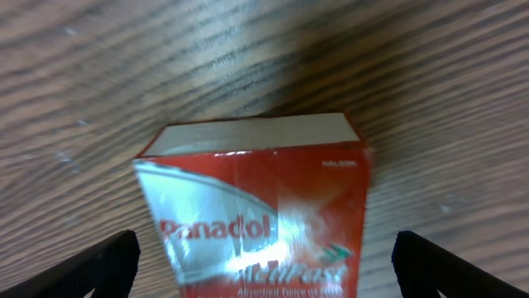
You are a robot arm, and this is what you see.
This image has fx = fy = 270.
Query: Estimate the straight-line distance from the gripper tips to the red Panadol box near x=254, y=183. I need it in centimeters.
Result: 2.7
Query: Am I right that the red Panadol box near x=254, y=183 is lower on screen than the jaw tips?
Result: no
